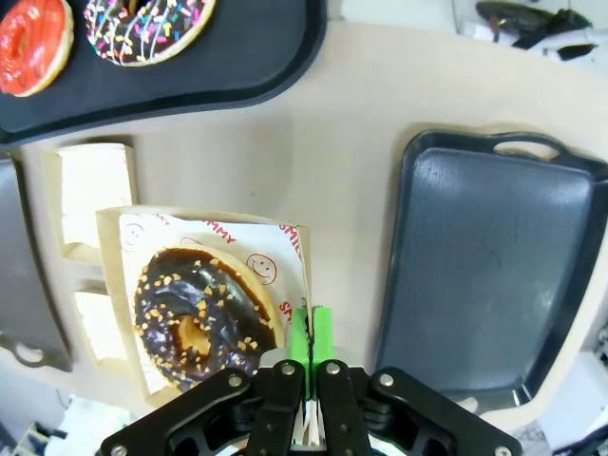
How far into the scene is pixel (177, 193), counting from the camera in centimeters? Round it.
36

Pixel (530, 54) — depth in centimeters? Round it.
27

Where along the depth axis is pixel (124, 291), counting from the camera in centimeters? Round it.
17

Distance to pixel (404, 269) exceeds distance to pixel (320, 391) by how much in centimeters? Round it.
28

